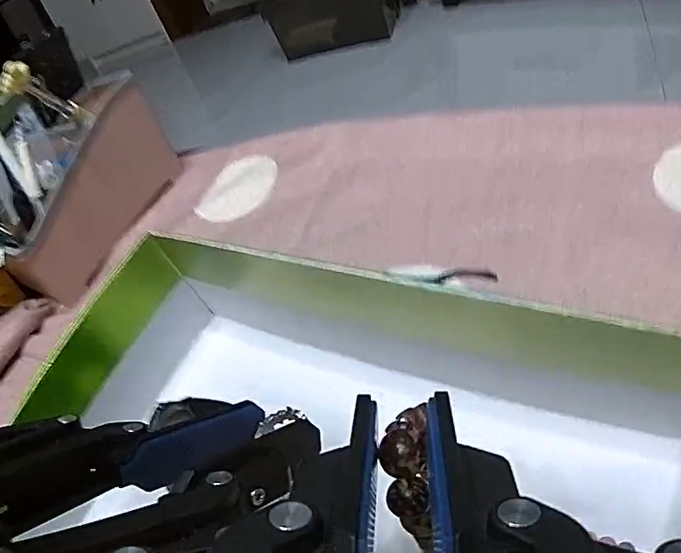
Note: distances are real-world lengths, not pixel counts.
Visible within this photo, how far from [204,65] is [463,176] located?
6.443 ft

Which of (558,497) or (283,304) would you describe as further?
(283,304)

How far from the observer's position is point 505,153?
1.064ft

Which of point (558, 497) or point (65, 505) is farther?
point (558, 497)

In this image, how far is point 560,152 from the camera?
308mm

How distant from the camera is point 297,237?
1.131 feet

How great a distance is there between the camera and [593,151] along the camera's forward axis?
29.9 cm

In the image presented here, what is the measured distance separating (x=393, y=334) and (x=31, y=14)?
4.31 meters

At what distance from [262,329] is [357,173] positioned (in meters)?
0.13

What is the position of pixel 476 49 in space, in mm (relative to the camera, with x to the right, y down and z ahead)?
(358, -622, 1348)

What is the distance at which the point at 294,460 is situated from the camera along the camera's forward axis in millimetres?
167

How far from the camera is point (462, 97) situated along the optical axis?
1219 mm

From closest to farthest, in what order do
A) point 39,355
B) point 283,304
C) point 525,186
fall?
1. point 283,304
2. point 525,186
3. point 39,355

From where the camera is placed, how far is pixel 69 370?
244 millimetres

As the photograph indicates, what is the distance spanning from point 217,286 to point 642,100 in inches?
42.86

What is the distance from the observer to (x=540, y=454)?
0.644 ft

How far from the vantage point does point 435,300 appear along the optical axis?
0.18 m

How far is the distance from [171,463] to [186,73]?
2.16m

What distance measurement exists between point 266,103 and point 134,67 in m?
1.33

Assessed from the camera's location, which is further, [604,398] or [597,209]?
[597,209]

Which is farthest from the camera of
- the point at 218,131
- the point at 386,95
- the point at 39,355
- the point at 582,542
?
the point at 218,131

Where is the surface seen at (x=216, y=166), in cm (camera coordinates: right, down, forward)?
(-10.6, -9.2, 44.3)

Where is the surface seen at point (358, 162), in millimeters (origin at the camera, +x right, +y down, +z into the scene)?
(11, -79, 370)
